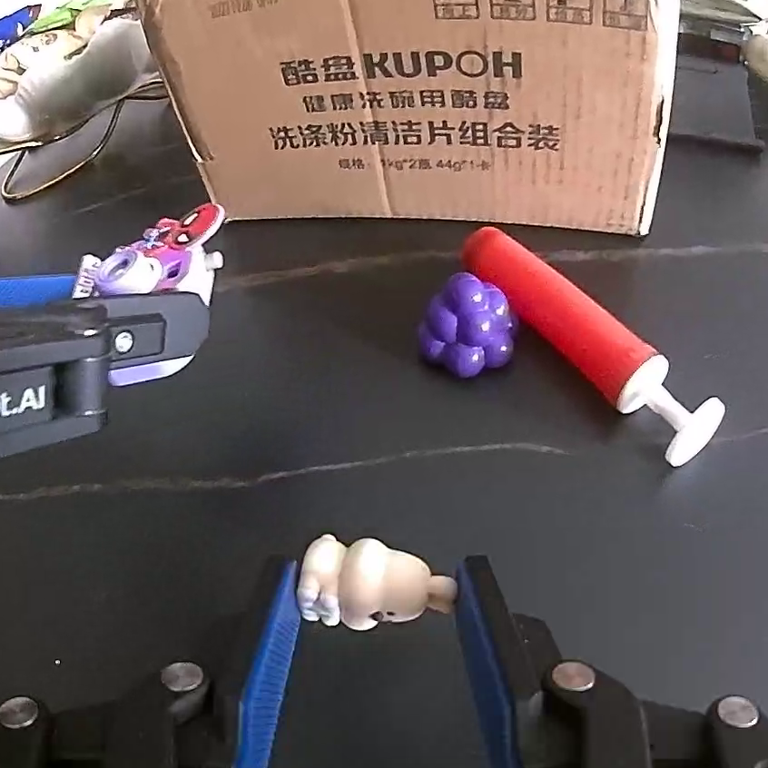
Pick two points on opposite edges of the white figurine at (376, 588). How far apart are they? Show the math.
Real size ≈ 1.9 cm
Endpoints: (369, 628), (385, 545)
Size in pixels = sqrt((385 - 369)^2 + (628 - 545)^2) = 85 px
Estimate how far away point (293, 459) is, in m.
0.203
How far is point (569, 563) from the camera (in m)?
0.164
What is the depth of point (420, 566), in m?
0.116
